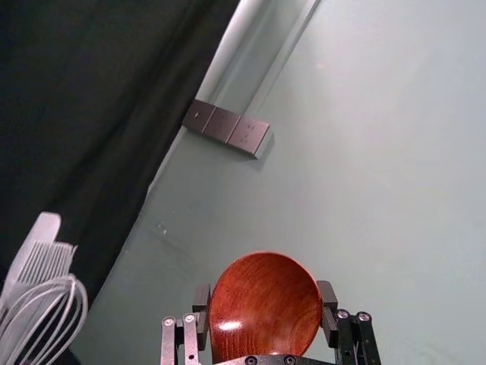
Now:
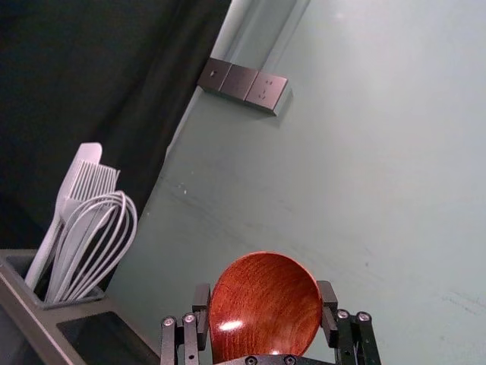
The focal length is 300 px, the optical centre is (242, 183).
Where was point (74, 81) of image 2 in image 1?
[56, 121]
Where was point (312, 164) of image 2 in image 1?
[291, 209]
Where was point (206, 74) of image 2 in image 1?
[190, 115]
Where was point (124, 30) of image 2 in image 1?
[110, 73]
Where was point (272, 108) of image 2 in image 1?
[254, 152]
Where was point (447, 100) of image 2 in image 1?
[420, 153]
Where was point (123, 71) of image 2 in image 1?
[107, 111]
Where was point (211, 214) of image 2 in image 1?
[190, 255]
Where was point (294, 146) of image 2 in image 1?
[274, 190]
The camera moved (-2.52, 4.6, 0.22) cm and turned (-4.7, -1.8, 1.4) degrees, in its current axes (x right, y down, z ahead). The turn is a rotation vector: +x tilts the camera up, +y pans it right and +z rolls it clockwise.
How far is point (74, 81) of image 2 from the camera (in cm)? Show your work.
Same point in image 1: (56, 121)
Lens distortion: small
With the camera's turn undone = (56, 121) rotated by (4.7, 1.8, -1.4) degrees = (64, 101)
Parallax in y = 101 − 81 = 20 px
Pixels from centre = 101 − 183 = -82 px
Depth = (focal length × move down − pixels from centre × move ahead) / parallax = (300 × 4.6 − (-82) × 0.22) / 20 = (1380 − (-18.04)) / 20 = 1398.04 / 20 = 69.9 cm
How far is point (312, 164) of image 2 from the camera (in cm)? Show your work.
Same point in image 1: (291, 209)
Lens distortion: small
With the camera's turn undone = (291, 209) rotated by (4.7, 1.8, -1.4) degrees = (301, 183)
Parallax in y = 183 − 164 = 19 px
Pixels from centre = 183 − 183 = 0 px
Depth = (focal length × move down − pixels from centre × move ahead) / parallax = (300 × 4.6 − 0 × 0.22) / 19 = (1380 − 0) / 19 = 1380 / 19 = 72.6 cm
